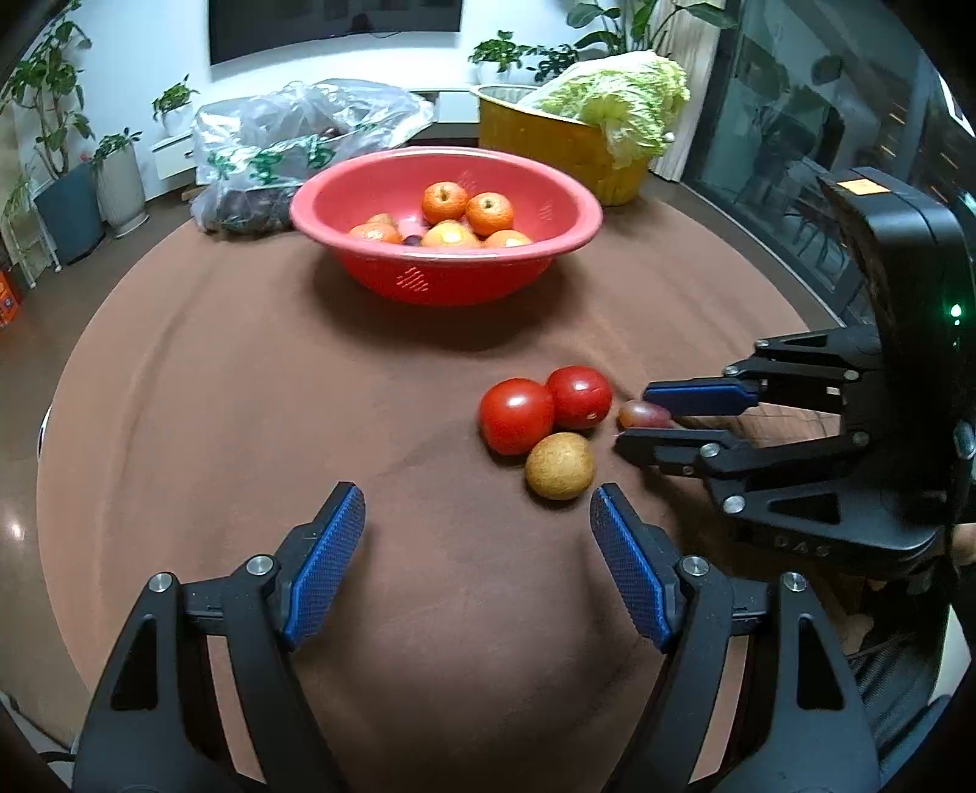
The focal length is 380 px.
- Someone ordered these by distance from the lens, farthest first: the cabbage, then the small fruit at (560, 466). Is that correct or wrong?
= correct
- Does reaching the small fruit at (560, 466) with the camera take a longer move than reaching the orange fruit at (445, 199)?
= no
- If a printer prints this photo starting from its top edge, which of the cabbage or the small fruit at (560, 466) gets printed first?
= the cabbage
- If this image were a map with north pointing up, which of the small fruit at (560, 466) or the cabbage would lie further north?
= the cabbage
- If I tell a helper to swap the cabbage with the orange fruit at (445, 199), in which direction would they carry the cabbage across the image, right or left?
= left
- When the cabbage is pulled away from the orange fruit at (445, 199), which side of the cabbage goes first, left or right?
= right
